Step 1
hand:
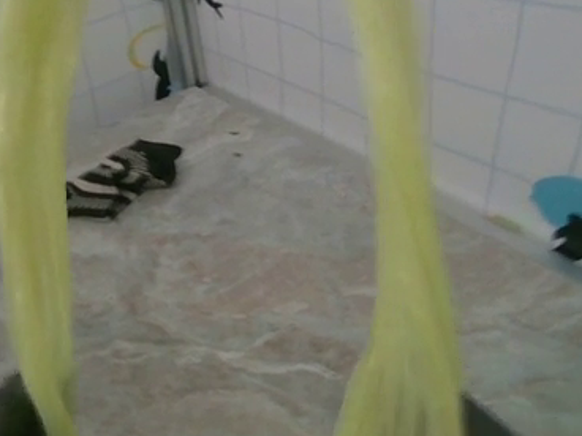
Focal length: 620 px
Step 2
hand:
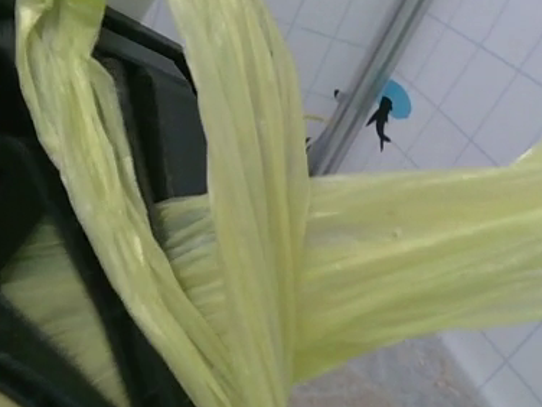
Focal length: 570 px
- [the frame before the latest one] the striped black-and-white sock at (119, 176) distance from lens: 63.3 centimetres.
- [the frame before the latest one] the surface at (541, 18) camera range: 47.4 centimetres.
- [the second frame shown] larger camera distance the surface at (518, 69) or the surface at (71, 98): The surface at (518, 69).
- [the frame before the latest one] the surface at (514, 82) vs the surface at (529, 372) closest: The surface at (529, 372).
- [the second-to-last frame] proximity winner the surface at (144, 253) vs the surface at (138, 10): The surface at (144, 253).
